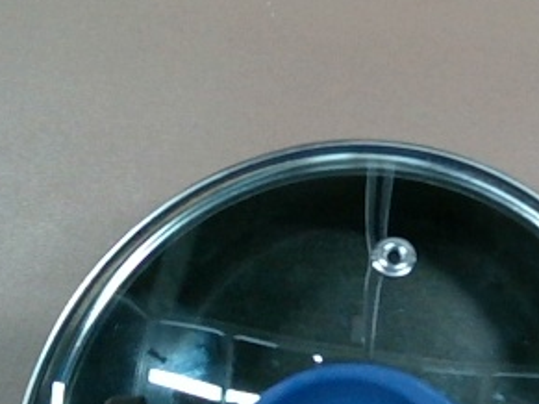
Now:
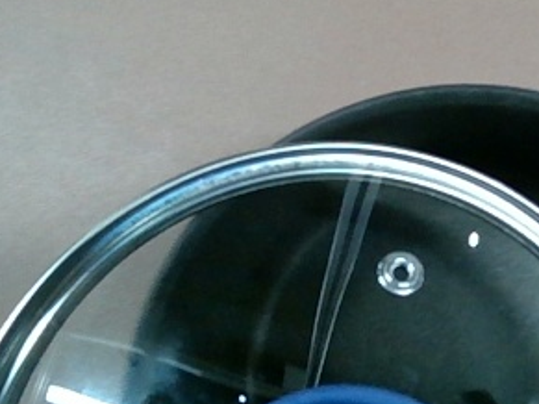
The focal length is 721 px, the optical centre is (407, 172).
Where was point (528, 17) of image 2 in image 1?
[401, 76]
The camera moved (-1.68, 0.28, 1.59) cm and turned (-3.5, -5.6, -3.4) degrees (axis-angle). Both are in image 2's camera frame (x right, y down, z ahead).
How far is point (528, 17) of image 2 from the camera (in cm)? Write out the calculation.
In image 1: (401, 76)
Lens distortion: small
With the camera's turn undone = (401, 76) rotated by (3.5, 5.6, 3.4) degrees = (479, 32)
Disparity in x = 479 − 528 = -49 px
Pixels from centre = 479 − 407 = 72 px
Depth = (focal length × move right − pixels from centre × move ahead) / disparity = (721 × (-1.68) − 72 × 1.59) / (-49) = (-1211.28 − 114.48) / (-49) = -1325.76 / (-49) = 27.1 cm
